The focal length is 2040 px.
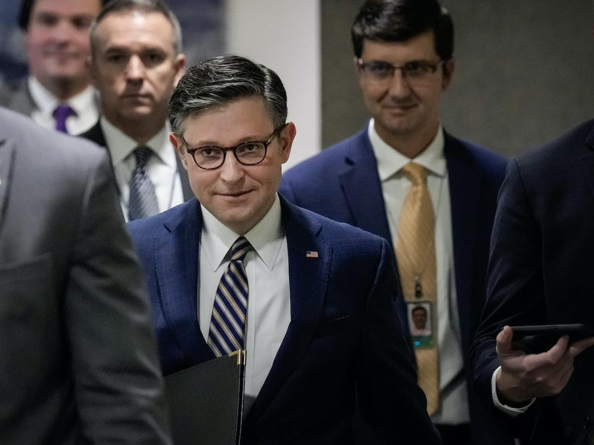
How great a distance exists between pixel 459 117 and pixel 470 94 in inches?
5.1

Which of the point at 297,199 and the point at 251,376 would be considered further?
the point at 297,199

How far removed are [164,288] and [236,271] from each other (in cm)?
17

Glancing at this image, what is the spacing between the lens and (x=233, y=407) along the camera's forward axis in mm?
4078

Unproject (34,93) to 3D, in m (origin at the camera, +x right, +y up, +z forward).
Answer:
(-1.15, 0.57, 8.95)

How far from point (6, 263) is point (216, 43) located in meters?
6.34

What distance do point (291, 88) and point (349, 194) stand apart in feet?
9.40

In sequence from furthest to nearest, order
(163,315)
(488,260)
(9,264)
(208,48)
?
(208,48) > (488,260) > (163,315) > (9,264)

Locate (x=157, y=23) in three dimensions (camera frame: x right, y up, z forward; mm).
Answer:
(-495, 708, 7238)

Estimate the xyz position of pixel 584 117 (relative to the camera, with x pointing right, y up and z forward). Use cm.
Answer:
(146, 53, 1037)

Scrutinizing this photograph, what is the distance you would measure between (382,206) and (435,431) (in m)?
1.81

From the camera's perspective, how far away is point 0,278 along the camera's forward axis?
2981 millimetres

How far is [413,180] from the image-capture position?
6.78 metres

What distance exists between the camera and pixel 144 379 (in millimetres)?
3129

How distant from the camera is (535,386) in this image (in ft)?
14.9

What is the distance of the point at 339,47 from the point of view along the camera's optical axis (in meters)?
10.2

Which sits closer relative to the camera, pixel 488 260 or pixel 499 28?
pixel 488 260

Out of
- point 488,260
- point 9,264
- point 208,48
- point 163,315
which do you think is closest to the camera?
point 9,264

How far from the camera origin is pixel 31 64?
8946 mm

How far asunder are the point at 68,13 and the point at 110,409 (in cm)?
586

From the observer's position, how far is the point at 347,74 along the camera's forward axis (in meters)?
10.3

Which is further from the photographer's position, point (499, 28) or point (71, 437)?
point (499, 28)

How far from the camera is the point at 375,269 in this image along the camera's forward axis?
486 centimetres
